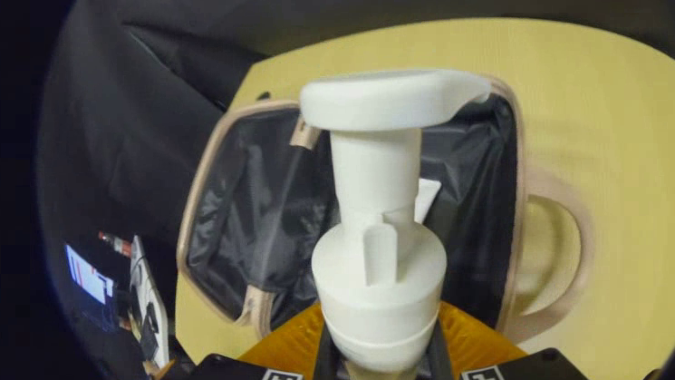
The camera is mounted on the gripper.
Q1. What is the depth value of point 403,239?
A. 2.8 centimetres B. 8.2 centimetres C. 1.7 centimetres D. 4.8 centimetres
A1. B

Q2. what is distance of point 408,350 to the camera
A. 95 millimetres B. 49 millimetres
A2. A

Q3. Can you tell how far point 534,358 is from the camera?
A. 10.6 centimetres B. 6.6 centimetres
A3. B

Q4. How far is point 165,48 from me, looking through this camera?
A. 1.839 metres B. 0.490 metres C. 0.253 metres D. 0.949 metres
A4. B

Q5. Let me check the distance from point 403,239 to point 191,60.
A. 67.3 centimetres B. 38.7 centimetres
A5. A

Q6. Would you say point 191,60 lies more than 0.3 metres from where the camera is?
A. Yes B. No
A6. A

